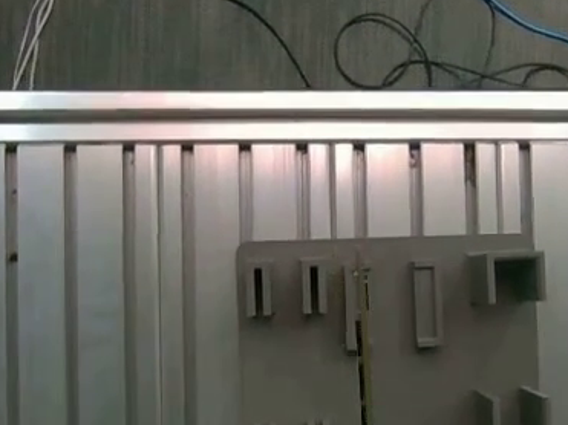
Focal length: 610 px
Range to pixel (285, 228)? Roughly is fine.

Roughly 0.42 m.

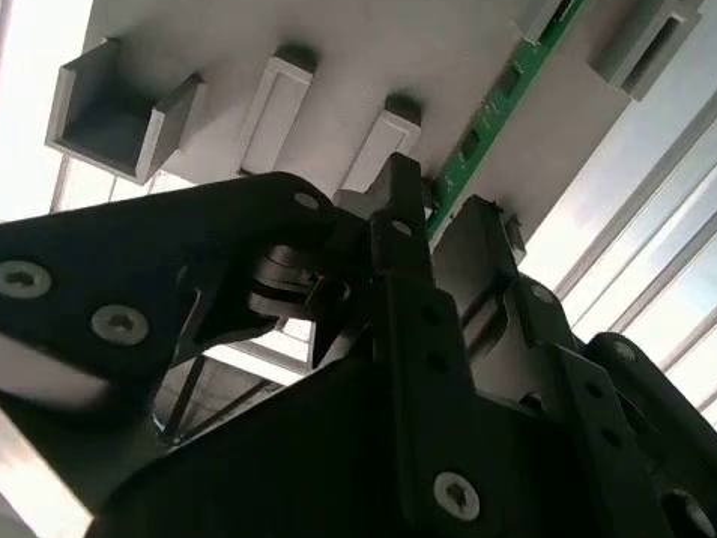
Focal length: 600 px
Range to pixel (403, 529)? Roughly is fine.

Roughly 0.06 m.

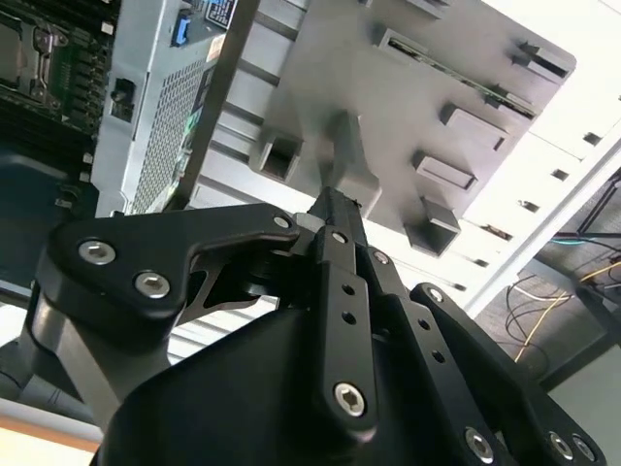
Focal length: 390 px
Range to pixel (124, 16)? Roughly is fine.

Roughly 0.16 m.

